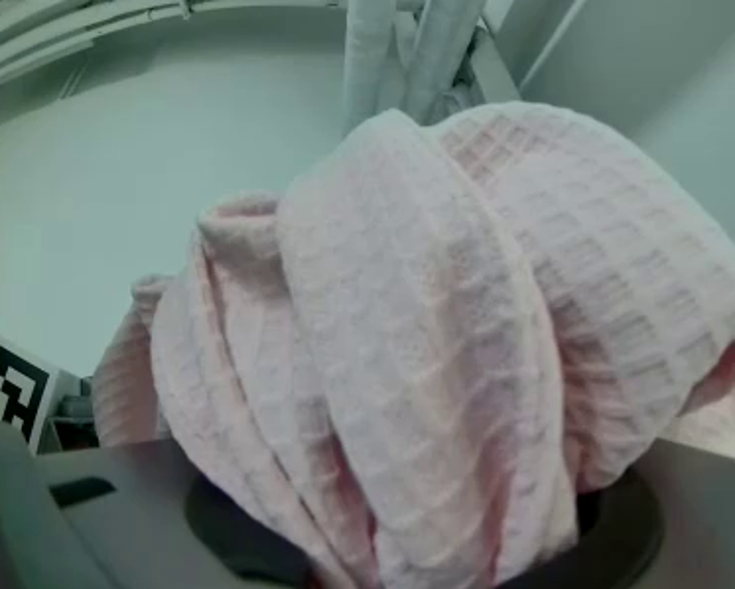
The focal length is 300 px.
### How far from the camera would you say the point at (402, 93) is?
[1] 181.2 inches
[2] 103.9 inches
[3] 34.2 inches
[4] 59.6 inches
[3]

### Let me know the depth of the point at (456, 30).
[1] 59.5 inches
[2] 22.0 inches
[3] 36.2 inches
[2]

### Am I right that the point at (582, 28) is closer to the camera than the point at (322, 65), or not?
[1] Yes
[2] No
[1]

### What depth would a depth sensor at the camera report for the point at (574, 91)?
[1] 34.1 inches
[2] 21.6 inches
[2]

